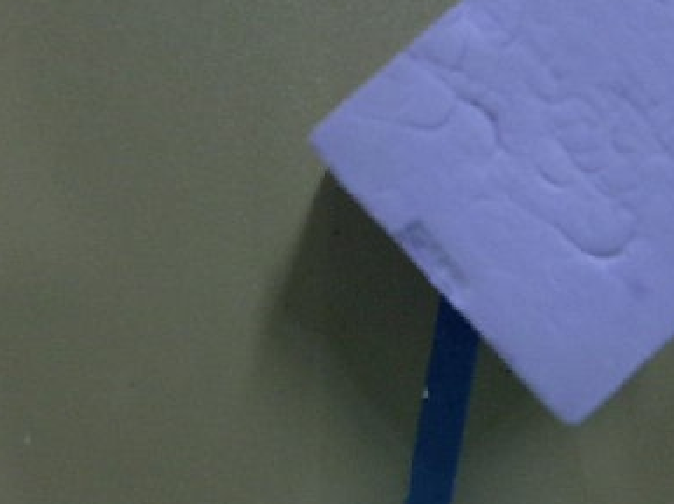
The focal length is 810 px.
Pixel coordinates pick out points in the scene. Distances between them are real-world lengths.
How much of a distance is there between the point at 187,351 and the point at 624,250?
100mm

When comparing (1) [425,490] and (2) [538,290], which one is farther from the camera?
(1) [425,490]

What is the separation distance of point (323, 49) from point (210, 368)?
73mm

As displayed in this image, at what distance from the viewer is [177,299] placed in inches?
6.99

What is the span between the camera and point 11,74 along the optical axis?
0.580 feet

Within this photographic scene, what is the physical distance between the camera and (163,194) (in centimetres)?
17.7

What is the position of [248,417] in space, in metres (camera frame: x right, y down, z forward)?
(-0.019, 0.036, 0.178)

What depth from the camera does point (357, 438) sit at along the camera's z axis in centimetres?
17.7

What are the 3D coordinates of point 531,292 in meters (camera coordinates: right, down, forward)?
(0.028, 0.006, 0.115)

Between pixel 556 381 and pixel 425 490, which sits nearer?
pixel 556 381

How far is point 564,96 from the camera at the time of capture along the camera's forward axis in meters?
0.114

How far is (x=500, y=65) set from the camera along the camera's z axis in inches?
4.50

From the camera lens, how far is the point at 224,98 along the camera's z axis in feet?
0.574

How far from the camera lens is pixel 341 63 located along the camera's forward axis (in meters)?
0.174

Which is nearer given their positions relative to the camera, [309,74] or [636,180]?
[636,180]

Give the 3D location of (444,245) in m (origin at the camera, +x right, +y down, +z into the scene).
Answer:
(0.016, -0.001, 0.116)

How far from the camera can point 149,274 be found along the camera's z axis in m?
0.178

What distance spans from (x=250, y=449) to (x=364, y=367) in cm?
3.0

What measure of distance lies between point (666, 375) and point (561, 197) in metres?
0.080

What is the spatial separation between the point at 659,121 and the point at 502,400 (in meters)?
0.081
